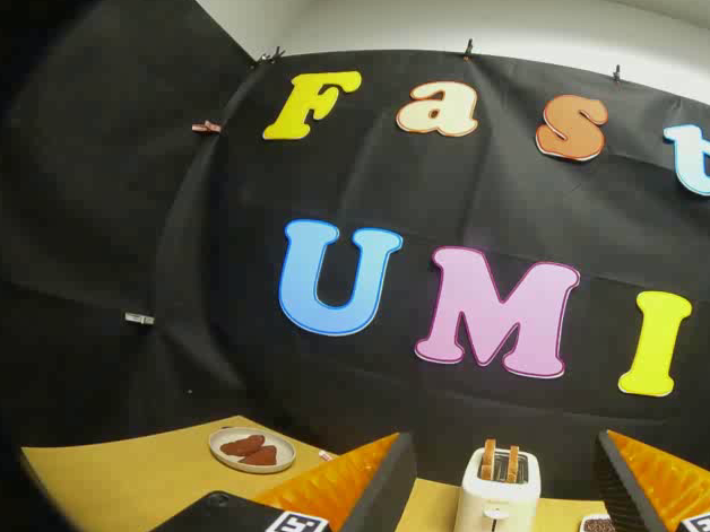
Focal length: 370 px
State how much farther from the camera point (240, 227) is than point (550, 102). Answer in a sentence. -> Measured from the camera, point (240, 227) sits behind point (550, 102) by 273mm.
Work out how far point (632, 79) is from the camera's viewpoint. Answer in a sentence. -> As far as I can tell, point (632, 79) is 807mm from the camera.
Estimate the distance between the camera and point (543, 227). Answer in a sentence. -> The z-distance from the camera to point (543, 227) is 760mm.
